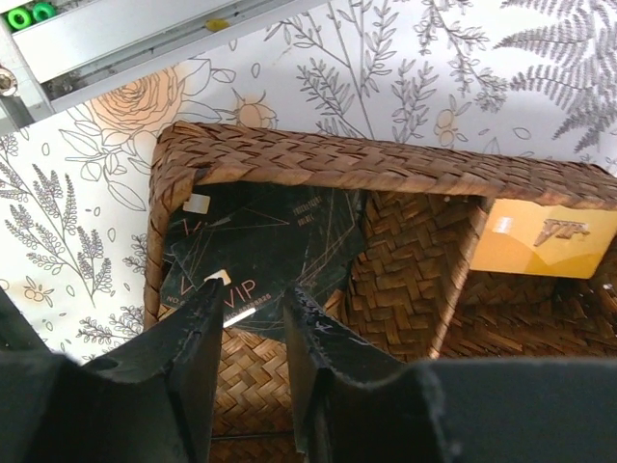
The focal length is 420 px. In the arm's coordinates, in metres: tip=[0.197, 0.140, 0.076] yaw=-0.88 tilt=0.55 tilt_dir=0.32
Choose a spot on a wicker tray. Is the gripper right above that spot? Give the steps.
Wicker tray: pixel (431, 309)
Spot straight below the gripper: (230, 238)
Gap right in the picture ~ 0.069 m
Gap up in the picture ~ -0.013 m
Picture right, in the arm's axes = (cos(yaw), sin(yaw)) = (cos(-0.88), sin(-0.88)) = (0.637, -0.771)
Picture up, in the arm's axes = (-sin(yaw), cos(yaw)) = (0.771, 0.637)
Move = gap right * picture right + gap up * picture up = 0.069 * (0.637, -0.771) + (-0.013) * (0.771, 0.637) = (0.034, -0.061) m
Target = tip + move = (0.197, 0.140) + (0.034, -0.061) = (0.231, 0.079) m
Length of the move = sqrt(0.034**2 + (-0.061)**2) = 0.070 m
Lined up (within 0.02 m)? 0.070 >= 0.02, so no
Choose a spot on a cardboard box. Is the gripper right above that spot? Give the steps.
Cardboard box: pixel (541, 240)
Spot straight below the gripper: (230, 238)
Gap right in the picture ~ 0.164 m
Gap up in the picture ~ -0.009 m
Picture right, in the arm's axes = (cos(yaw), sin(yaw)) = (cos(-0.88), sin(-0.88)) = (0.637, -0.771)
Picture up, in the arm's axes = (-sin(yaw), cos(yaw)) = (0.771, 0.637)
Move = gap right * picture right + gap up * picture up = 0.164 * (0.637, -0.771) + (-0.009) * (0.771, 0.637) = (0.098, -0.132) m
Target = tip + move = (0.197, 0.140) + (0.098, -0.132) = (0.295, 0.008) m
Length of the move = sqrt(0.098**2 + (-0.132)**2) = 0.164 m
Lined up (within 0.02 m)? 0.164 >= 0.02, so no
